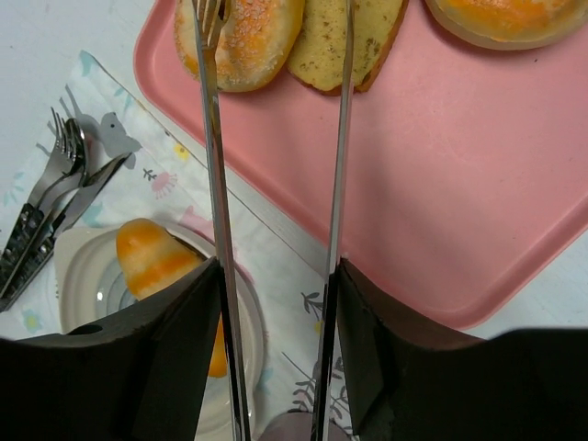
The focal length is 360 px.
- From where the camera stands, is the spot at pixel 225,417 or the spot at pixel 53,320 closer?
- The spot at pixel 225,417.
- From where the camera stands, is the spot at pixel 425,223 or the spot at pixel 65,50 closer?
- The spot at pixel 425,223.
- From where the camera stands, is the spot at pixel 28,205 or the spot at pixel 371,304 closer?
- The spot at pixel 371,304.
- Find the distance between the spot at pixel 53,320 and the spot at pixel 571,364.
- Around 412 mm.
- Distance, the spot at pixel 65,50 to the spot at pixel 425,223?
- Around 315 mm.
- Looking at this photo, what's the depth of the spot at pixel 571,364?
- Around 32 mm.
- distance the spot at pixel 28,205 and the spot at pixel 371,304
- Around 343 mm.
